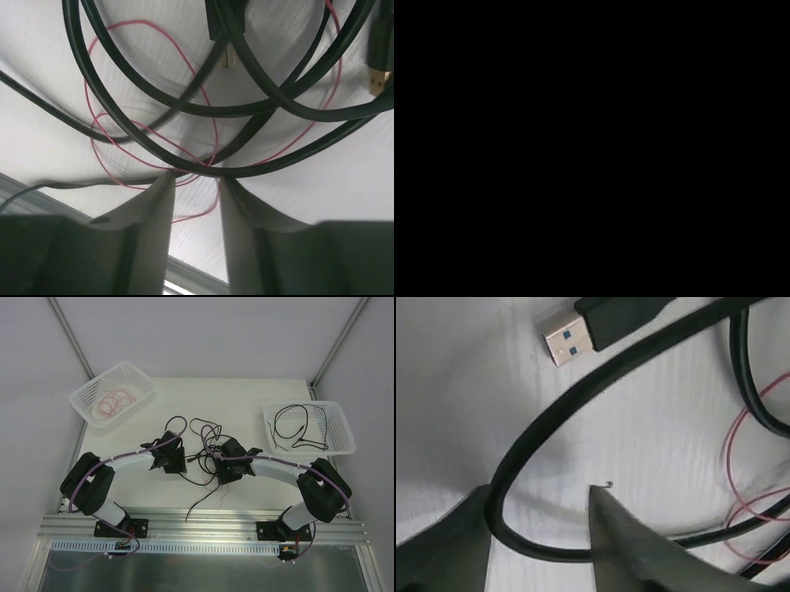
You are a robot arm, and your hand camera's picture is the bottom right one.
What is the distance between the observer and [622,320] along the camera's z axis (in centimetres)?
13.8

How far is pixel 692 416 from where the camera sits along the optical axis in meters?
0.177

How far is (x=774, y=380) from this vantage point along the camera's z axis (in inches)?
7.31

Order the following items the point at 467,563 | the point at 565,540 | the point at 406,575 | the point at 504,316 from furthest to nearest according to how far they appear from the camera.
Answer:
the point at 565,540, the point at 504,316, the point at 467,563, the point at 406,575

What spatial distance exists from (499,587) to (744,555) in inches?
5.18

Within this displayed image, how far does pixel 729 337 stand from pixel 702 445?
0.158 feet

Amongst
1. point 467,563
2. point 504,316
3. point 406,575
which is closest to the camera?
point 406,575

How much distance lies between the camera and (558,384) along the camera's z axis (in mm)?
146

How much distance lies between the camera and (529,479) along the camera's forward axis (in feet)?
0.527

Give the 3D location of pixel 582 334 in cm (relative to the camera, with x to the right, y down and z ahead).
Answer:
(-0.4, -3.4, 13.7)

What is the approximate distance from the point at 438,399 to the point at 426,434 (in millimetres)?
13

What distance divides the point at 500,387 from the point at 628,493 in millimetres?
74

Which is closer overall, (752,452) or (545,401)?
(545,401)

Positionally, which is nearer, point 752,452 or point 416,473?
point 416,473

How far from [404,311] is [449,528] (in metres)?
0.061

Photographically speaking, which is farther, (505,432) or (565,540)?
(565,540)

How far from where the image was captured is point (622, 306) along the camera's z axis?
135mm

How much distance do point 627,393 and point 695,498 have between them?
69mm

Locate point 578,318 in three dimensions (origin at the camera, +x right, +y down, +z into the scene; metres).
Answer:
(-0.005, -0.038, 0.134)

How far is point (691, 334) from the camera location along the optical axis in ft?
0.370

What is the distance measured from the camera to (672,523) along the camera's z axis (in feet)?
0.673

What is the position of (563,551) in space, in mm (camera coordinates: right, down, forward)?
(-13, 42, 174)

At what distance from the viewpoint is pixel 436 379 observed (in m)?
0.128
